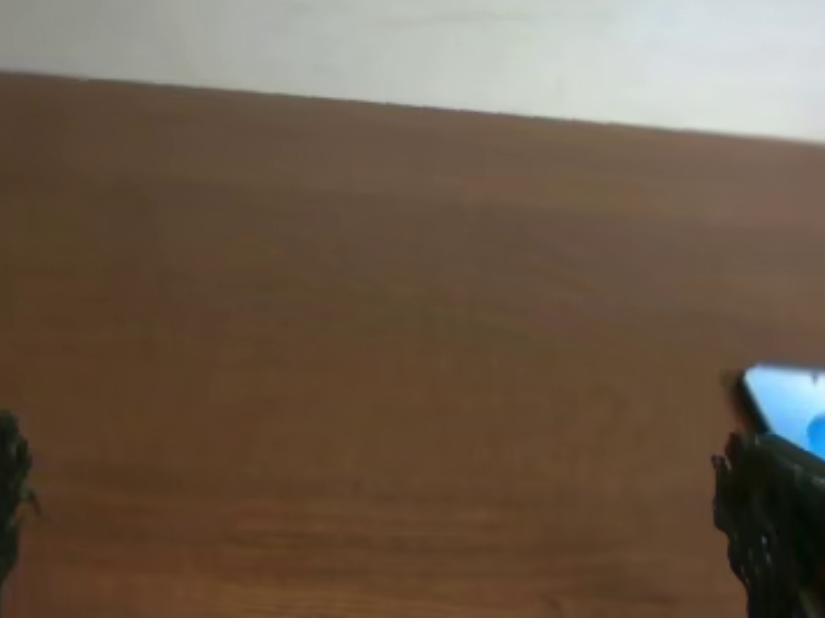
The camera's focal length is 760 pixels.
remaining end effector advance to the wooden side board near (356, 328)	24.1 cm.
lateral gap from the jaws to the wooden side board near (356, 328)	Left by 1.5 cm.
